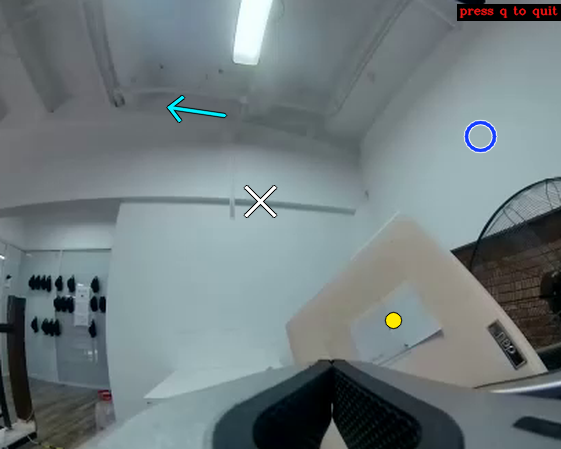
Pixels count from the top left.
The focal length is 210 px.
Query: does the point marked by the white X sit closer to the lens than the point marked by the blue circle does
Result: Nope.
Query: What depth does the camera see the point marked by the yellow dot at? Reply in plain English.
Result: The distance between the lens and the point marked by the yellow dot is 0.15 m.
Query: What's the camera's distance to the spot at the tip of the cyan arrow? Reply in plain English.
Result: Measured from the camera, the spot at the tip of the cyan arrow is 2.20 m away.
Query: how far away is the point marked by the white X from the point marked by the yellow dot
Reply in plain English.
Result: The point marked by the yellow dot and the point marked by the white X are 1.81 m apart.
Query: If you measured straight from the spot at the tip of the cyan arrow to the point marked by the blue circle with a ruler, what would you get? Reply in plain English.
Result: The spot at the tip of the cyan arrow and the point marked by the blue circle are 2.93 m apart.
